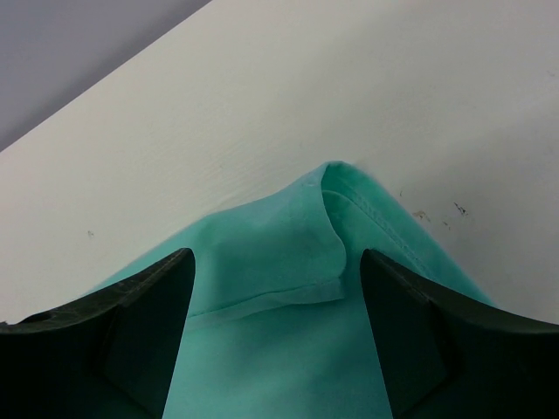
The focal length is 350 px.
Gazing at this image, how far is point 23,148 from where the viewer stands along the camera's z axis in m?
0.228

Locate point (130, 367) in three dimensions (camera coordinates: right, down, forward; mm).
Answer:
(-38, 41, 88)

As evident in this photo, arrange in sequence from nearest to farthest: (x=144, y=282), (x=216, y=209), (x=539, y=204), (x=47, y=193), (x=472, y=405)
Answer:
1. (x=472, y=405)
2. (x=144, y=282)
3. (x=539, y=204)
4. (x=216, y=209)
5. (x=47, y=193)

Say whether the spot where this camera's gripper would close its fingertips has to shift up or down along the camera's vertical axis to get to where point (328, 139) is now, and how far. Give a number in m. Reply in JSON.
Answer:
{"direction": "up", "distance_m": 0.052}

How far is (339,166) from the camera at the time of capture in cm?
15.9

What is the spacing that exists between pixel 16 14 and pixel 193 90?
0.100 meters

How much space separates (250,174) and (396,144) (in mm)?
71

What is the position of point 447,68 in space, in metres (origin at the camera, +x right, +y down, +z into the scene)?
(0.076, -0.063, 0.153)

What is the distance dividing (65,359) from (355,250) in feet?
0.372

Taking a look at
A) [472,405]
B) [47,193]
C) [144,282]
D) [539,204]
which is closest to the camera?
[472,405]

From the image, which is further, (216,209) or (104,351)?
(216,209)

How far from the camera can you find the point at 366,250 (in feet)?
0.455

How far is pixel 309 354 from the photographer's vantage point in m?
0.148

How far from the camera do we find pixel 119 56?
0.219 metres

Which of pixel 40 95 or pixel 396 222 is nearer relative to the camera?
pixel 396 222

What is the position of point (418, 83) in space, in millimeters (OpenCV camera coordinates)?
(64, -57, 156)

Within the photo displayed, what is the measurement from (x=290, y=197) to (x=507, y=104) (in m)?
0.100

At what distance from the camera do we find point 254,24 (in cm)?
18.8

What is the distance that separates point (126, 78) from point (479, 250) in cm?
21.3

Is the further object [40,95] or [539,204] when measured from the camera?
[40,95]

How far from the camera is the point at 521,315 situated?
130mm

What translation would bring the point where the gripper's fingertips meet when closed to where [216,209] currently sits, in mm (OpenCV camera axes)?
(-29, -18, 27)

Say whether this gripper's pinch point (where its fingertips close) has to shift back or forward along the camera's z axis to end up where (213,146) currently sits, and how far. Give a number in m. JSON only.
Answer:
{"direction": "forward", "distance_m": 0.034}

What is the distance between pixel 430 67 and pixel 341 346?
0.427 feet

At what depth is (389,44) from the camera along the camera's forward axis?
6.42 inches

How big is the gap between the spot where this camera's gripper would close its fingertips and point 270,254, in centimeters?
0.5

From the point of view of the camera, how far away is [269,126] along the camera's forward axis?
17.5cm
